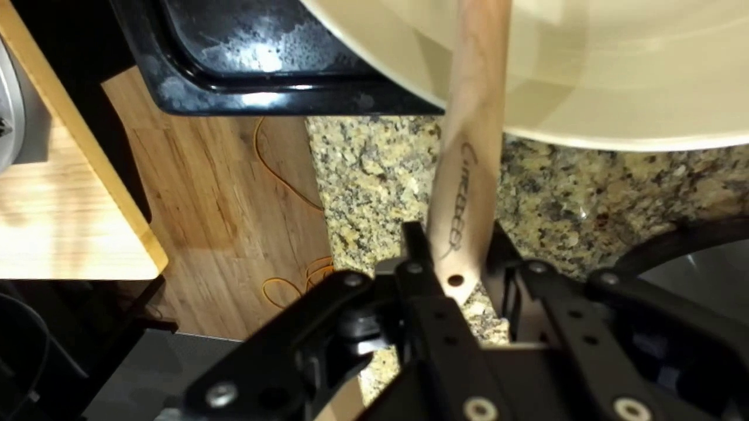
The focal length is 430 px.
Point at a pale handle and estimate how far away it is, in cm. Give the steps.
Pixel: (464, 187)
Edges: (442, 146), (500, 154)
Span in the image = √((500 - 442)² + (154 - 146)²) = 59 px
Real span ≈ 1.9 cm
Distance from the camera = focal length × real span / span in the image = 430 × 1.9 / 59 = 13.8 cm
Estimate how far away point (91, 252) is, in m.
0.409
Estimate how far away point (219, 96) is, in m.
0.244
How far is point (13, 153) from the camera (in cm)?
34.1
